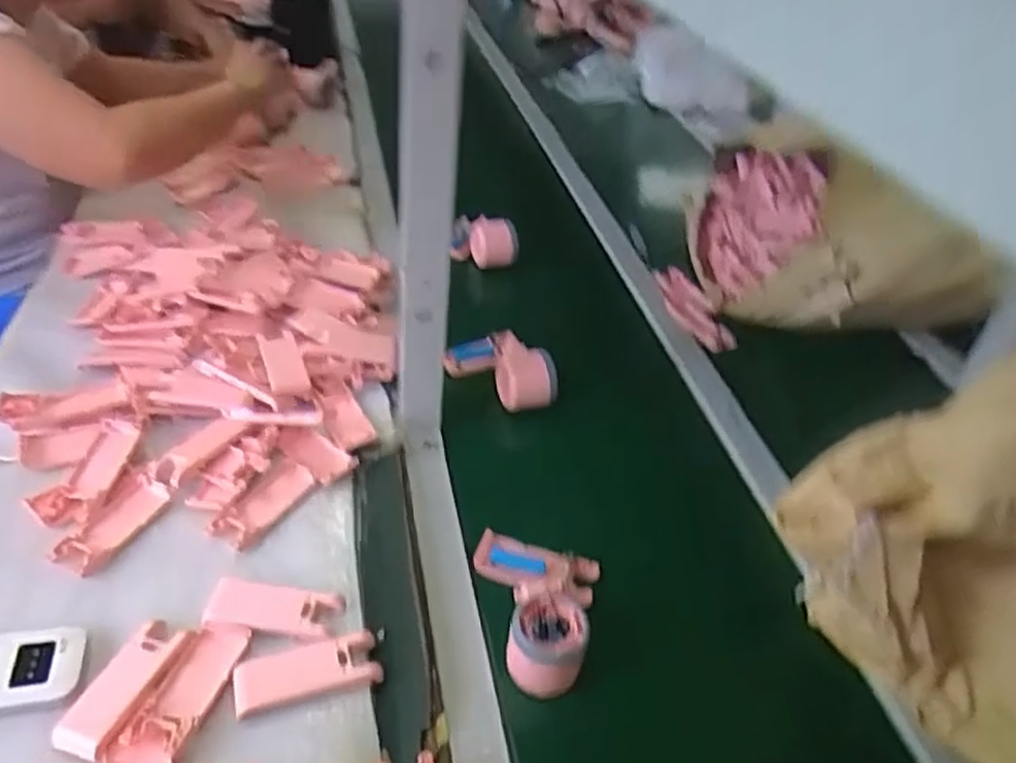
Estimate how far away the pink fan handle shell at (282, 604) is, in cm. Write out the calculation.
Edges: (213, 590), (343, 611)
Real span ~ 10.3 cm
Span in pixels = sqrt((343 - 213)**2 + (611 - 590)**2) = 132 px
Focal length ~ 770 px
Distance from the camera = focal length * real span / span in pixels = 770 * 10.3 / 132 = 60.1 cm
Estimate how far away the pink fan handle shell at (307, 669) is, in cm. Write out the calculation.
Edges: (234, 700), (380, 663)
Real span ~ 11.1 cm
Span in pixels = sqrt((380 - 234)**2 + (700 - 663)**2) = 151 px
Distance from the camera = focal length * real span / span in pixels = 770 * 11.1 / 151 = 56.6 cm
